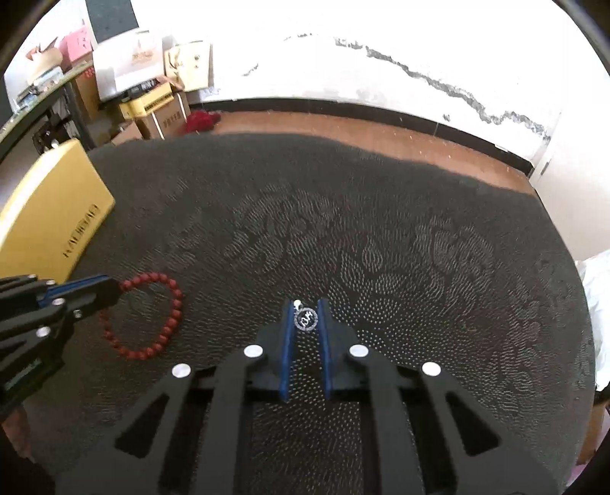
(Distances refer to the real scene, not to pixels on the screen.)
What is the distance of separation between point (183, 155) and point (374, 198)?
252 mm

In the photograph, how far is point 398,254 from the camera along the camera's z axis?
0.17 metres

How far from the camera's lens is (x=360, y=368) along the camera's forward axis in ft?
0.24

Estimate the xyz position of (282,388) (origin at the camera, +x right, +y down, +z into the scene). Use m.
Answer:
(-0.008, 0.045, 0.066)

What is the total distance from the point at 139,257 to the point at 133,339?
3.03 inches

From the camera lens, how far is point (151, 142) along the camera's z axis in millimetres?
310

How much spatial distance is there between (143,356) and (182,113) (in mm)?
1532

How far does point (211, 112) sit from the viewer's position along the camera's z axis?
53.85 inches

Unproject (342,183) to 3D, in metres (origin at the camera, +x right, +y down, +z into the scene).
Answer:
(0.035, -0.065, 0.218)

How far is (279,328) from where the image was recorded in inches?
3.76

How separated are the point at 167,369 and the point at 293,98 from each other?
4.850 ft

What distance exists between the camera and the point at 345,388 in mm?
66

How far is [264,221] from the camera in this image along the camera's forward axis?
0.19m

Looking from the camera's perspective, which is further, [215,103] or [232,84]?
[215,103]

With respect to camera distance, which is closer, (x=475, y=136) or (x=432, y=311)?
(x=432, y=311)

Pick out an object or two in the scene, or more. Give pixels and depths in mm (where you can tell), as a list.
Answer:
- mat (381, 236): 181 mm
- small silver ring pendant (306, 319)
- bracelet (168, 316)

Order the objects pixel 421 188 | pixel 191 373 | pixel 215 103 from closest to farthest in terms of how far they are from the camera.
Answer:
pixel 191 373 → pixel 421 188 → pixel 215 103

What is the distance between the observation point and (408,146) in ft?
3.51
